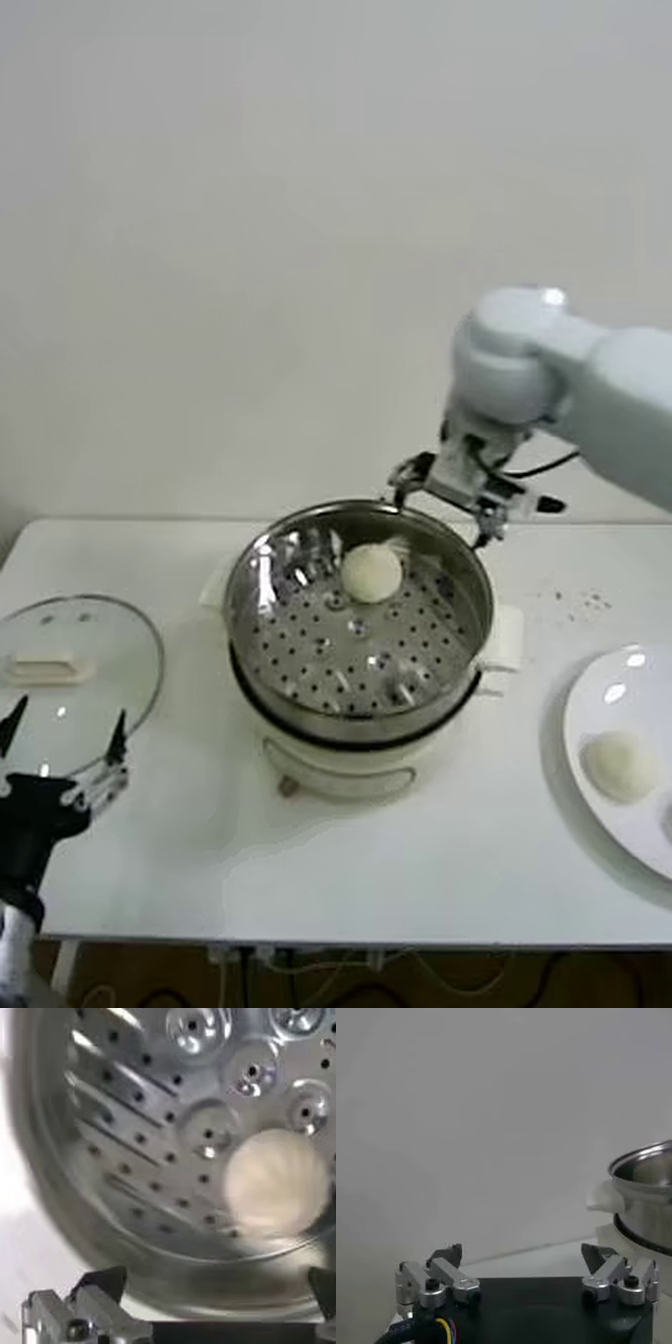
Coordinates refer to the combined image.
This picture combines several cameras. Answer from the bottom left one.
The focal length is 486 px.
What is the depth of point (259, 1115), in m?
0.339
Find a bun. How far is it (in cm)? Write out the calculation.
Pixel: (275, 1181)
Edges: (277, 1128), (277, 1236)
Size in pixels = 1236 - 1128 = 108 px
Physical size ≈ 7.5 cm
Depth = focal length × physical size / size in pixels = 486 × 7.5 / 108 = 33.8 cm
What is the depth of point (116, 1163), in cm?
32.4
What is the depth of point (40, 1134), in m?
0.265
